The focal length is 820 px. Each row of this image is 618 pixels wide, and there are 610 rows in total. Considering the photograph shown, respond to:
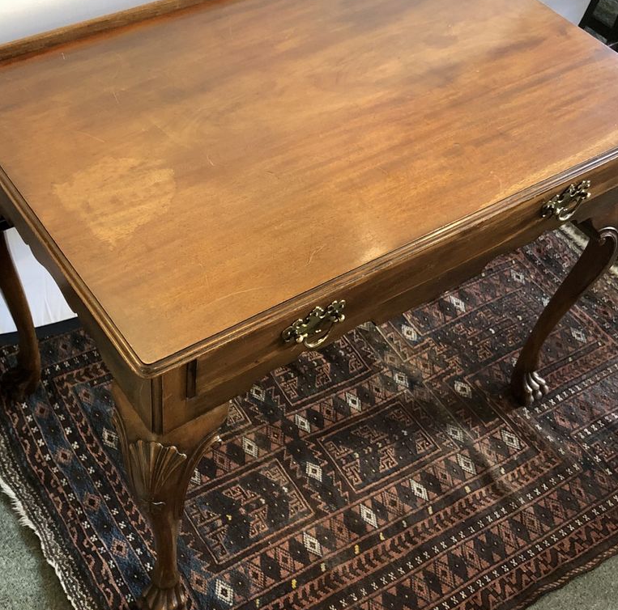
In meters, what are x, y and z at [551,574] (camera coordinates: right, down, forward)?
(0.42, 0.47, 1.44)

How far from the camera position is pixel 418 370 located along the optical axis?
1.68 metres

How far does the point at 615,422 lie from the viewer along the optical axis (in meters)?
1.65

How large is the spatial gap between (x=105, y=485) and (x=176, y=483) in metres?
0.47

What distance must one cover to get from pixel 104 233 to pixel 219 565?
70cm

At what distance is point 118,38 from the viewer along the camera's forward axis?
1.13m

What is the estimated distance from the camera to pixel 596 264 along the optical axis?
1.36m

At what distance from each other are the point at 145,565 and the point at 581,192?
0.90m

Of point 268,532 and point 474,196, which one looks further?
point 268,532

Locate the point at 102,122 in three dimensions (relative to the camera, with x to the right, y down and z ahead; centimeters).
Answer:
(-26, -23, 102)

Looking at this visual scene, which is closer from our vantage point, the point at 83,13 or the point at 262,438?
the point at 83,13

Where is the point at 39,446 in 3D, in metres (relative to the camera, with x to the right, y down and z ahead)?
(-0.48, 0.26, 1.48)

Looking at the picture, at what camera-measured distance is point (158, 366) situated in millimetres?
823

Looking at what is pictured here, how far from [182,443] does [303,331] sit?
20 cm

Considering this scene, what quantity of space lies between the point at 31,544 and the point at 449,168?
3.02 feet

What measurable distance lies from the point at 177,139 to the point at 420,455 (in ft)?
2.69

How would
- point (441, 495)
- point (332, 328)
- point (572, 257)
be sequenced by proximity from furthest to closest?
point (572, 257), point (441, 495), point (332, 328)

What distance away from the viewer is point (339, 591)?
1379 millimetres

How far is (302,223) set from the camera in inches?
37.6

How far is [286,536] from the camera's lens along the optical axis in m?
1.43

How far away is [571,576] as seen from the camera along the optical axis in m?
1.45

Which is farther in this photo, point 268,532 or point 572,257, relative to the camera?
point 572,257

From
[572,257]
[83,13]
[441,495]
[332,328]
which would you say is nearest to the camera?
[332,328]
